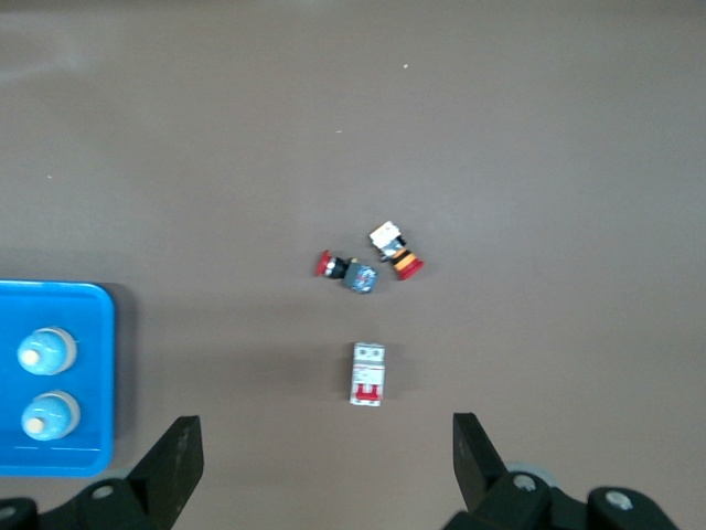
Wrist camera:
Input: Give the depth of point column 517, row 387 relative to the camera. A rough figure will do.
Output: 60 cm
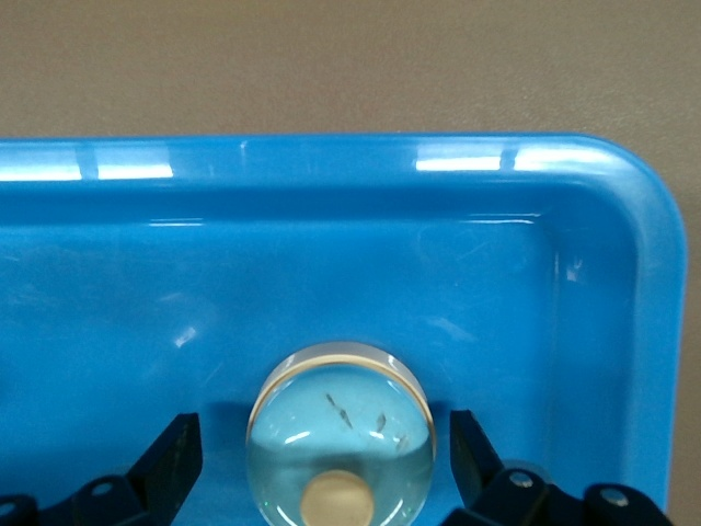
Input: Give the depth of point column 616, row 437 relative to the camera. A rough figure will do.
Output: 13 cm
